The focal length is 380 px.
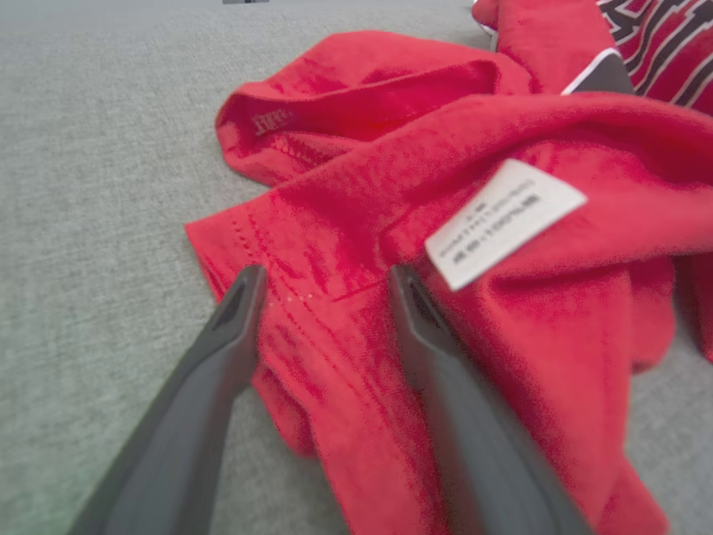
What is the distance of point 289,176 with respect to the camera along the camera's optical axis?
11.8 centimetres

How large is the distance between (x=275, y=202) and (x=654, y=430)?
11.6 cm

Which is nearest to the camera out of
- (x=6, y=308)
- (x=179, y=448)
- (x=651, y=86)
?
(x=179, y=448)

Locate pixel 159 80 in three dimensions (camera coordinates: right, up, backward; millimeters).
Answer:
(-81, 77, -150)

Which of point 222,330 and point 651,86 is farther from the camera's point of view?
point 651,86

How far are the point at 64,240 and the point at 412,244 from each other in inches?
3.68

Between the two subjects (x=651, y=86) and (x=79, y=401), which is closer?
(x=79, y=401)

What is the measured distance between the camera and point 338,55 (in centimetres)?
12.4

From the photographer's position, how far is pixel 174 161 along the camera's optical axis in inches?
4.75

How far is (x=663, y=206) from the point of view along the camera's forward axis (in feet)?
0.274

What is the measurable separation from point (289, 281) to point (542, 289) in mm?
60

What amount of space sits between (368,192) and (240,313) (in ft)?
0.146

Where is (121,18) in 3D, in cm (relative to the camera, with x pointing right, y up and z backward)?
(-12.4, 13.1, -18.6)

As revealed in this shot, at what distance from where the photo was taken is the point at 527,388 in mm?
70

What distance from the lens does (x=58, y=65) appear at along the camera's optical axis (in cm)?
14.8

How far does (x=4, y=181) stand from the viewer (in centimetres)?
10.6

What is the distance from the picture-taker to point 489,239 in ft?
0.263

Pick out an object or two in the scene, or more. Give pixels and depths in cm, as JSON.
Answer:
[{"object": "red hem", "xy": [309, 325], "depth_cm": 9.5}, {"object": "white care label", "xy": [504, 220], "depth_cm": 8.0}]
